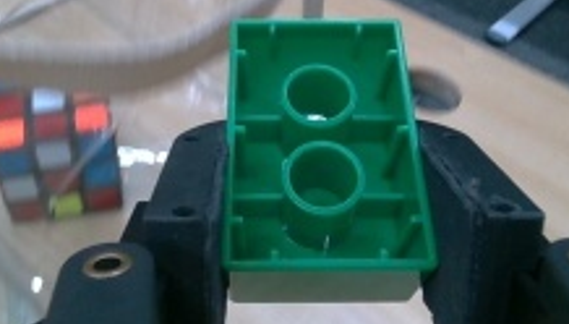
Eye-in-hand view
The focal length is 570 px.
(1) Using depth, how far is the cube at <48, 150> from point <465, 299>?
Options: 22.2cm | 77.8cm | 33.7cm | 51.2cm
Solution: 22.2cm
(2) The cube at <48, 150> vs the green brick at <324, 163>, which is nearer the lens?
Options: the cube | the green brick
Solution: the green brick
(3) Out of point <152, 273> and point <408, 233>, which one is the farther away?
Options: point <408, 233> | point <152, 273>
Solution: point <408, 233>
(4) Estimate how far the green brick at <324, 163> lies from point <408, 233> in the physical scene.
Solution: 1.9cm
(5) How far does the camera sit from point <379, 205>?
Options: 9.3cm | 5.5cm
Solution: 9.3cm
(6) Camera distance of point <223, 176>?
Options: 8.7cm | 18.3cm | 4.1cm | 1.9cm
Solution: 8.7cm
